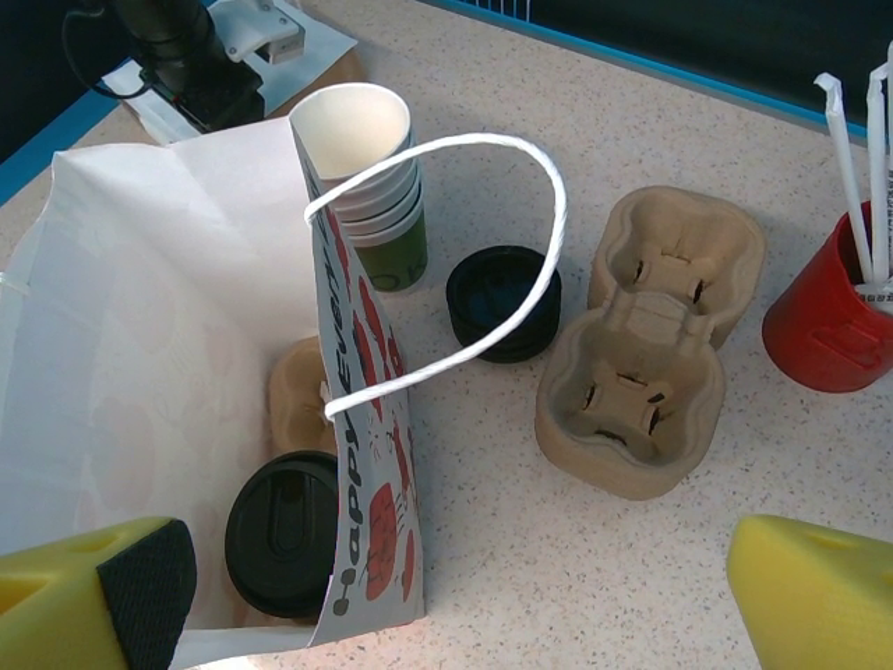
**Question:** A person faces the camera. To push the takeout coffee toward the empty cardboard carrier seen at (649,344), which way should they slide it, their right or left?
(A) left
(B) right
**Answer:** A

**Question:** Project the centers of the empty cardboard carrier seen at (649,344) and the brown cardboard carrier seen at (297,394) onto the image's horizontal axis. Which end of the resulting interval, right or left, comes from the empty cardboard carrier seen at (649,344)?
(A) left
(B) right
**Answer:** B

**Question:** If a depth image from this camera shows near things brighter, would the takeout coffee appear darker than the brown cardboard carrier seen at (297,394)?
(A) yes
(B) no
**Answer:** B

